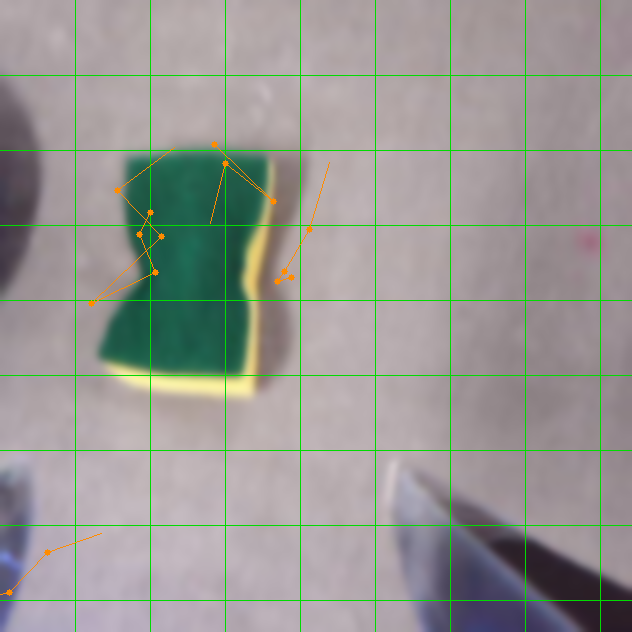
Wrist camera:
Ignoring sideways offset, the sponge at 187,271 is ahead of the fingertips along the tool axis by 18.0 cm.
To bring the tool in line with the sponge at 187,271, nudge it left.
